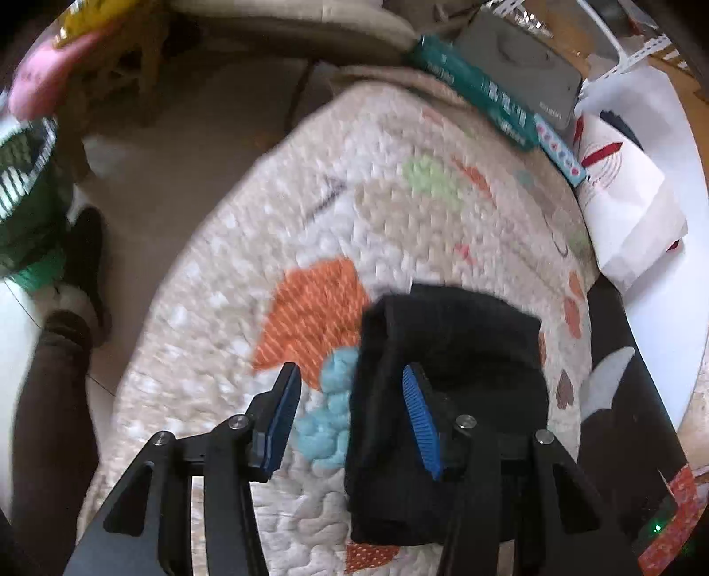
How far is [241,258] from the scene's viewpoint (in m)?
0.18

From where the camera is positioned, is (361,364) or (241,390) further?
(361,364)

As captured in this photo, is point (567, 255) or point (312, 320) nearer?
point (312, 320)

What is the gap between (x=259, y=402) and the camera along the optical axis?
0.09 meters

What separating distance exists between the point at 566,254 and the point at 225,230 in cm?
65.0

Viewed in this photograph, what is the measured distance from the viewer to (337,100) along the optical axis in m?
0.32

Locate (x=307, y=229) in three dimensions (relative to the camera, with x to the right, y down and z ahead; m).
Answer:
(-0.034, -0.052, 0.202)

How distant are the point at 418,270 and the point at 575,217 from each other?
2.065 ft

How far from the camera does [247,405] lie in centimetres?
14.2

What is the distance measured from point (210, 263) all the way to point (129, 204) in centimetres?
46.4

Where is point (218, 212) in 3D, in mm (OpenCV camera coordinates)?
(-126, -81, 226)

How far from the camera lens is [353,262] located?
0.20 metres

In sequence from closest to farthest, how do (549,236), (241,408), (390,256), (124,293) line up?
(241,408), (390,256), (124,293), (549,236)

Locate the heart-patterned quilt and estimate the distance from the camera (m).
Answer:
[309,247], 0.196 m

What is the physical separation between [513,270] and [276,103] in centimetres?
81.9

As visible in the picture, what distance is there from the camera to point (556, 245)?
0.45 m

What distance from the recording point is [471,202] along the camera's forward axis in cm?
31.5

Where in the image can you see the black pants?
(456, 380)

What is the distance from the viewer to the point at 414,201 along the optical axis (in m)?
0.26
